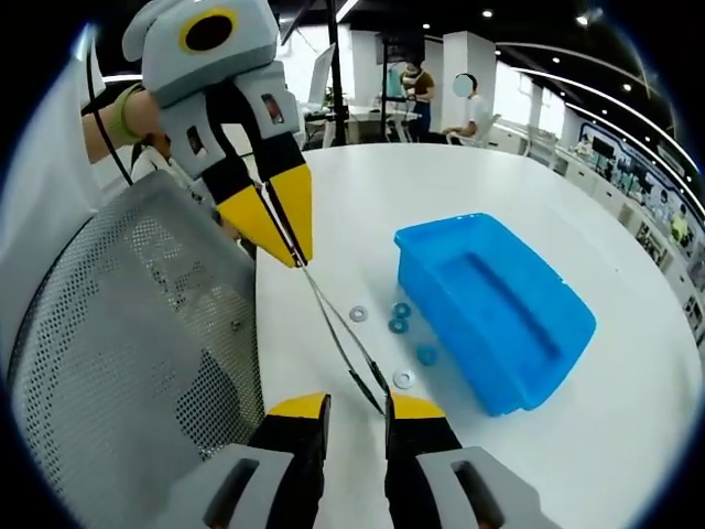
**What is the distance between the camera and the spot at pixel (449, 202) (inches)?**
13.6in.

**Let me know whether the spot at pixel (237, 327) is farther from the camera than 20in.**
No.

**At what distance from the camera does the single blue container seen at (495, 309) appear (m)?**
0.192m.

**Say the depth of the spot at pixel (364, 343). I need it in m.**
0.179m.

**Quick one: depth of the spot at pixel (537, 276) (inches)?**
6.7in.

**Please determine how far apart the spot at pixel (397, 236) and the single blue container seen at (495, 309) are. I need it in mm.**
117mm.

